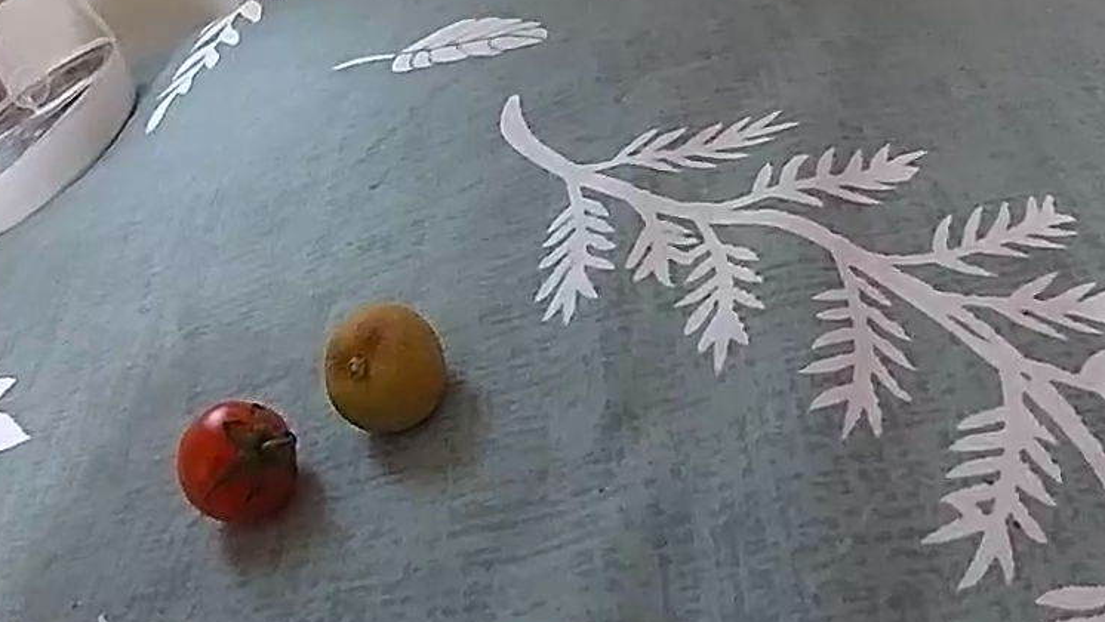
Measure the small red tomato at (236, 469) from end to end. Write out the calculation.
Physical span ~ 2.6 cm
Edge pixels: (236, 400), (236, 520)
Apparent span = 520 - 400 = 120 px
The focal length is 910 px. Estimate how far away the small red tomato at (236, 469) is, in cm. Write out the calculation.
Distance = focal length * physical span / apparent span = 910 * 2.6 / 120 = 19.7 cm
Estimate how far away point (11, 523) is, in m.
0.235
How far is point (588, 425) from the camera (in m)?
0.176
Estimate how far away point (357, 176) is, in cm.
27.9
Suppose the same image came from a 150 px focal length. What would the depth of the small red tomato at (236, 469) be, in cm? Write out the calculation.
Distance = focal length * physical span / apparent span = 150 * 2.6 / 120 = 3.2 cm
